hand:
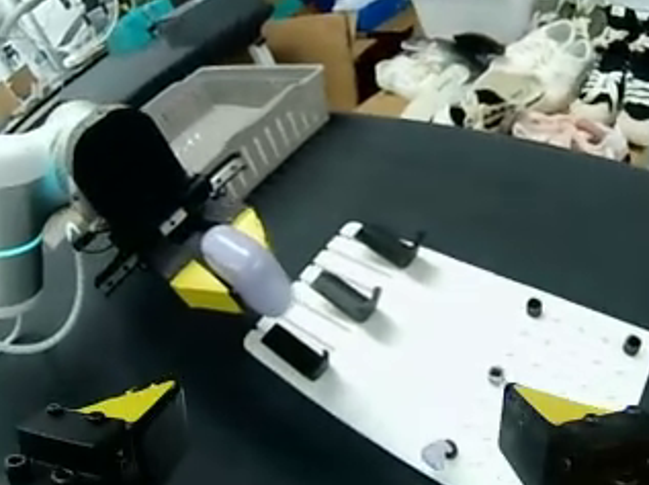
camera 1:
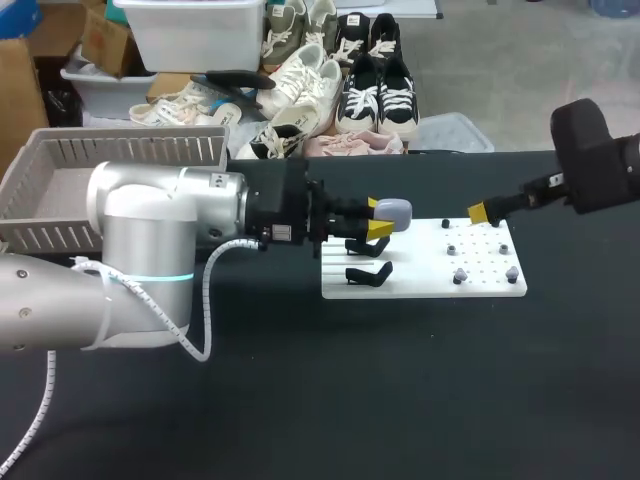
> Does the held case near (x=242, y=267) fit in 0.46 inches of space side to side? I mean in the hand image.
no
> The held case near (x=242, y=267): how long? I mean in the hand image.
2.2 inches
